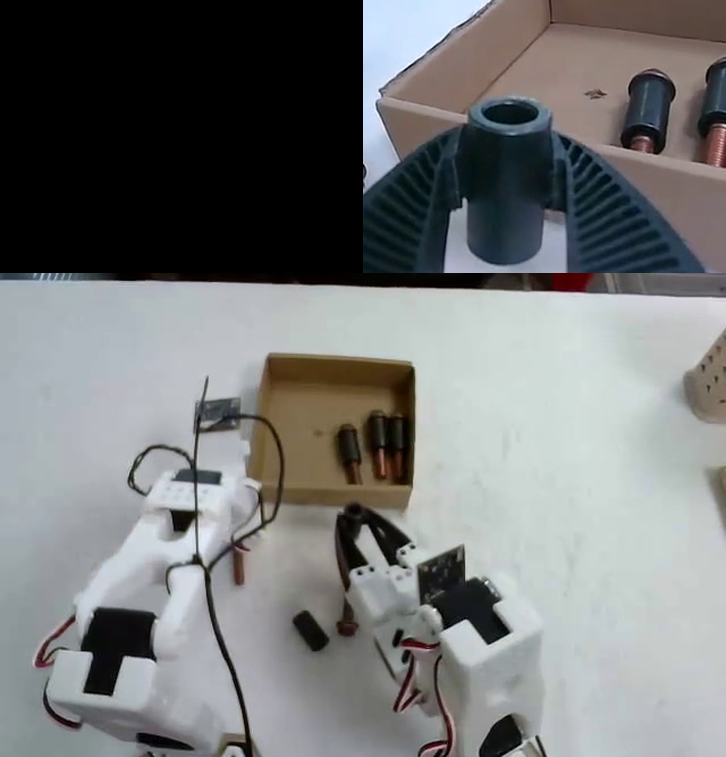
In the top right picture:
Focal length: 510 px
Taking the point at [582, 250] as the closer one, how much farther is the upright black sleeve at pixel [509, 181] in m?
Around 0.020 metres
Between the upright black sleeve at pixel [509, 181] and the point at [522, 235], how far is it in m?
Around 0.017 metres
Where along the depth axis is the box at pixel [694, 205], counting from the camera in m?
Around 0.158 metres
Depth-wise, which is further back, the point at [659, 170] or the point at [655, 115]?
The point at [655, 115]
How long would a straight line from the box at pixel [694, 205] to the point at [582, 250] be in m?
Around 0.076 metres
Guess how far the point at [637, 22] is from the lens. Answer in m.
Around 0.291 metres
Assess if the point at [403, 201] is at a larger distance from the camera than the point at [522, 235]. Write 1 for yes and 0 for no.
0
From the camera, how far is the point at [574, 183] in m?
Around 0.108 metres
